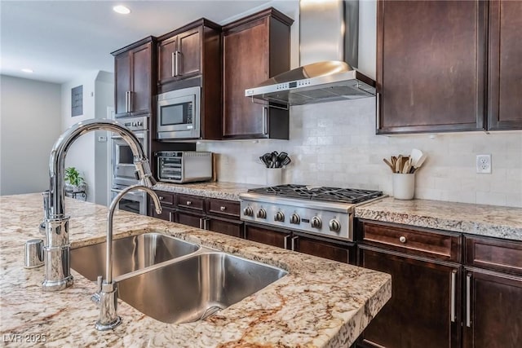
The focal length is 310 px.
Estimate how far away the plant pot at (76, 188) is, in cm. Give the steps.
Edges: (64, 187), (86, 188)
Physical size ≈ 37.4 cm
Size in pixels = sqrt((86 - 64)^2 + (188 - 187)^2) = 22 px
Depth = focal length * physical size / size in pixels = 310 * 37.4 / 22 = 527.0 cm
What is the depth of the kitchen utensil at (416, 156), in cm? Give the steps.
Edges: (416, 148), (416, 165)
Physical size ≈ 11.6 cm
Size in pixels = 165 - 148 = 17 px
Depth = focal length * physical size / size in pixels = 310 * 11.6 / 17 = 211.5 cm
